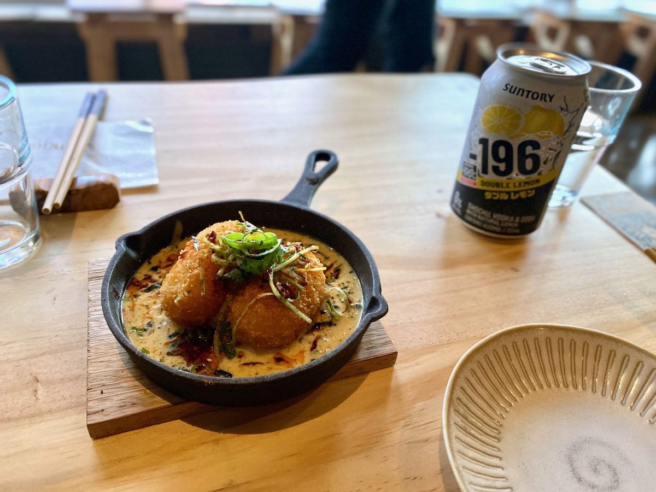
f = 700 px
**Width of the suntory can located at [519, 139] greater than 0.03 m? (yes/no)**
yes

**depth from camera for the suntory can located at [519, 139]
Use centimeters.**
approximately 42.4 cm

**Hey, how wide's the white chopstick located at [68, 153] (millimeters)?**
approximately 6 mm

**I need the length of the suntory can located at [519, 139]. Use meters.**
approximately 0.119 m

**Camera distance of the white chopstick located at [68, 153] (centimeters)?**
approximately 47.7 cm

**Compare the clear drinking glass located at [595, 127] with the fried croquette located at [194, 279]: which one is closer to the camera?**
the fried croquette

